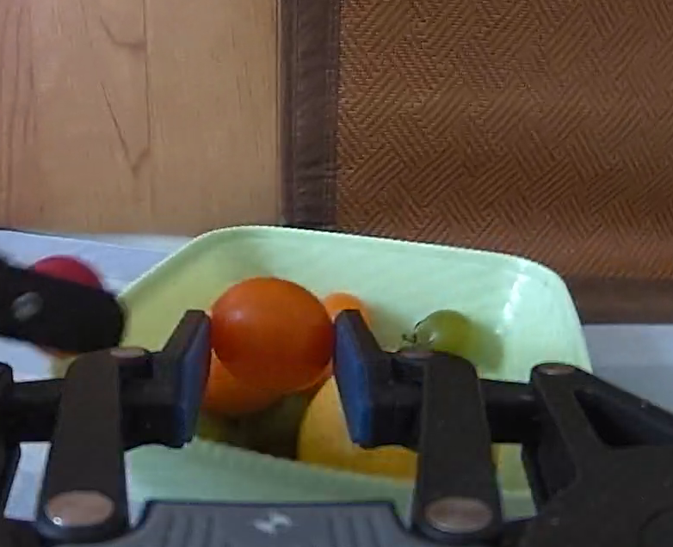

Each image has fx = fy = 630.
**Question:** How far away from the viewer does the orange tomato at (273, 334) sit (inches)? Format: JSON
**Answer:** {"result_in": 5.3}

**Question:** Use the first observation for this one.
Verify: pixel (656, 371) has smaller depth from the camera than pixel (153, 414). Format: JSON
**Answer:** {"result": false}

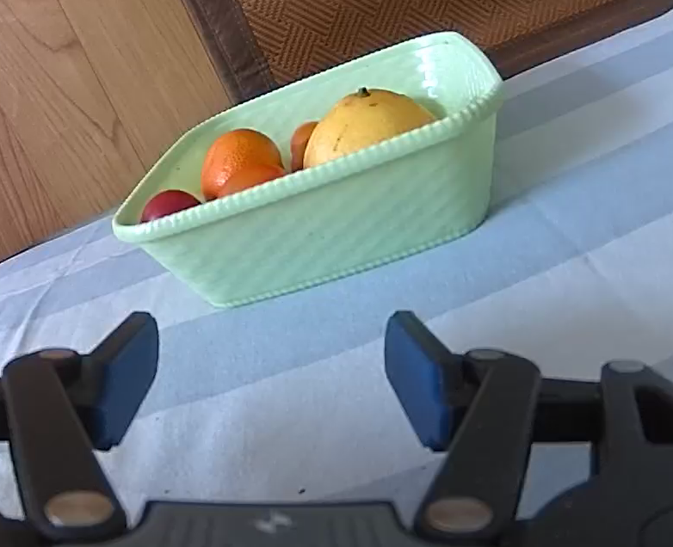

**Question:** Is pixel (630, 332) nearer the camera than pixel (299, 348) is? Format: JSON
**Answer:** {"result": true}

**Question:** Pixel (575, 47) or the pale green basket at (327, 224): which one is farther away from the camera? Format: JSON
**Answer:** {"result": "pixel (575, 47)"}

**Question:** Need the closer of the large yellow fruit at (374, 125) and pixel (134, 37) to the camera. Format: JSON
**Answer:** {"result": "large yellow fruit at (374, 125)"}

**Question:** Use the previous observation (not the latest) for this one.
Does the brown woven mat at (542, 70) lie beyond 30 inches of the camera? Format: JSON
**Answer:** {"result": false}

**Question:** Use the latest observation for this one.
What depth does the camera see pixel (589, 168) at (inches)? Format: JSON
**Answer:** {"result_in": 10.1}

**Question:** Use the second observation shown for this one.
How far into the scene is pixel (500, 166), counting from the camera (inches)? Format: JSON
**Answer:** {"result_in": 11.5}

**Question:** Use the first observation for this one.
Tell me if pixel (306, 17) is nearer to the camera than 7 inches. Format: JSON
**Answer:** {"result": false}

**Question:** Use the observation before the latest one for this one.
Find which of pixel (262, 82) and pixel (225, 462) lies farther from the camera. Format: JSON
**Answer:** {"result": "pixel (262, 82)"}

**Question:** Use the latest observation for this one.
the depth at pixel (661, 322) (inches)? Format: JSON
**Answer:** {"result_in": 6.6}

